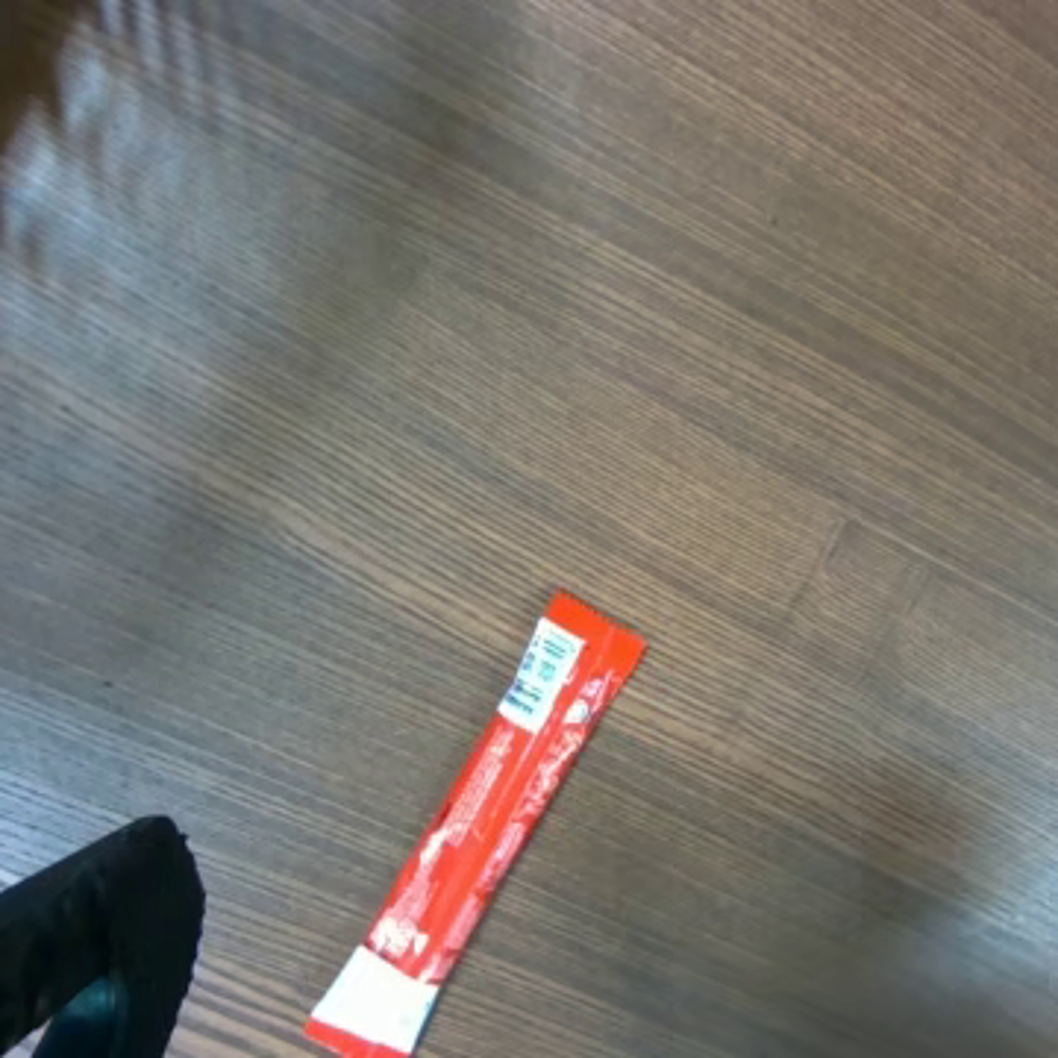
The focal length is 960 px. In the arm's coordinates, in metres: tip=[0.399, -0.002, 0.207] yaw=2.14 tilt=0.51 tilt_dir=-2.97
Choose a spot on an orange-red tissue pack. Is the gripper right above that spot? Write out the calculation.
Orange-red tissue pack: pixel (586, 650)
Going straight down, the gripper lands at: (526, 642)
Error right in the image ≈ 0.019 m
Error up in the image ≈ -0.004 m
Image right, in the arm's axes = (cos(yaw), sin(yaw)) = (cos(2.14), sin(2.14)) = (-0.539, 0.842)
Image up, in the arm's axes = (-sin(yaw), cos(yaw)) = (-0.842, -0.539)
Move = error right · image right + error up · image up = 0.019 · (-0.539, 0.842) + (-0.004) · (-0.842, -0.539) = (-0.007, 0.018) m
Goal = tip + move = (0.399, -0.002) + (-0.007, 0.018) = (0.392, 0.016) m
Length of the move = √((-0.007)² + 0.018²) = 0.019 m
Lined up (within 0.02 m)? 0.019 < 0.02, so yes
